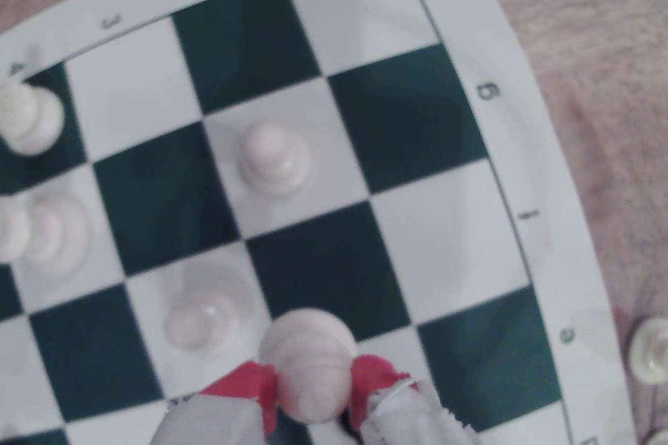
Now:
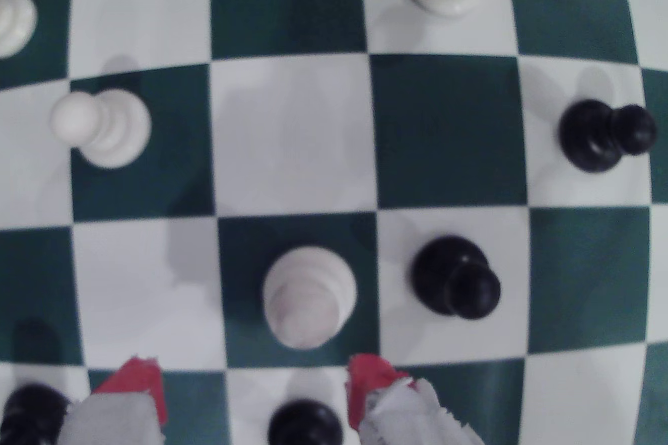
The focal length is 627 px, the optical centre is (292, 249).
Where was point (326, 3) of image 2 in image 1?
[120, 369]
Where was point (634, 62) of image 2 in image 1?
[405, 325]
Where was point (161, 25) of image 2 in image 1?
[18, 405]
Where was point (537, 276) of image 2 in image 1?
out of view
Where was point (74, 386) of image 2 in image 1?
out of view
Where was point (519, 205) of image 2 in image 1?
out of view
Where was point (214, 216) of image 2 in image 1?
out of view
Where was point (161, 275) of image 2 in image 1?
out of view
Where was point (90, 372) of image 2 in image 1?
out of view
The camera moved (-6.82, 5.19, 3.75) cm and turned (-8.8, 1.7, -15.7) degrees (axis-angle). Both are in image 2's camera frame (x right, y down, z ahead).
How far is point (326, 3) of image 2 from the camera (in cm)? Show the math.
In image 1: (120, 369)
Lens distortion: too large to triangulate
Estimated depth: about 13.9 cm
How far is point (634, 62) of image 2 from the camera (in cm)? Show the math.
In image 1: (405, 325)
Lens distortion: too large to triangulate
Estimated depth: about 13.4 cm
